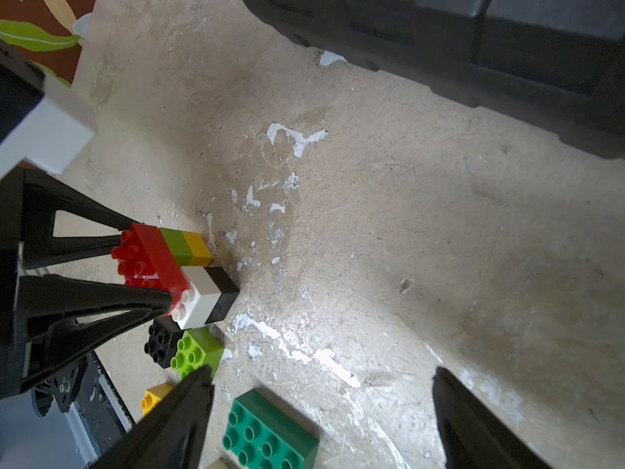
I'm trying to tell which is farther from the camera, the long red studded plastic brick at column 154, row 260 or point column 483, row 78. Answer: long red studded plastic brick at column 154, row 260
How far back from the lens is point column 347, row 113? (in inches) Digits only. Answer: 7.5
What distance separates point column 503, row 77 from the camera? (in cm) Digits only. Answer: 10.0
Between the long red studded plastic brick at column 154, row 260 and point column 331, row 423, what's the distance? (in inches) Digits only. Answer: 6.3
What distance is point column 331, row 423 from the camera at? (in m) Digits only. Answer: 0.172
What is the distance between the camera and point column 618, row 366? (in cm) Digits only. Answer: 11.0
